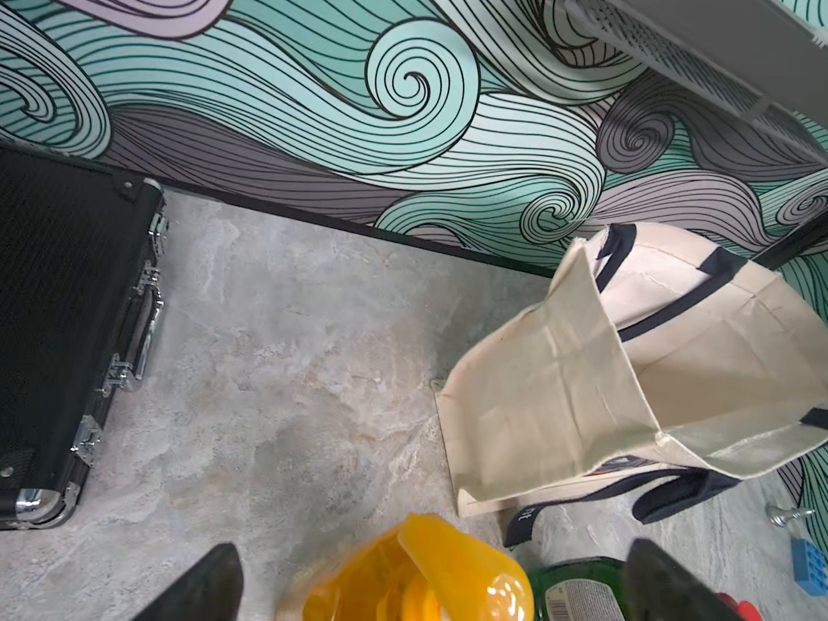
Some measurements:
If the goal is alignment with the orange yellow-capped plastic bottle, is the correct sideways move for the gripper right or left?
left
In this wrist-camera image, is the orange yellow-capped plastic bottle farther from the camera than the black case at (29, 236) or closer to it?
closer
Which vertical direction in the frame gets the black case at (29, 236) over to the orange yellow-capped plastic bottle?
down
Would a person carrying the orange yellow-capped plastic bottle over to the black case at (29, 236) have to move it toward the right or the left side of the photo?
left
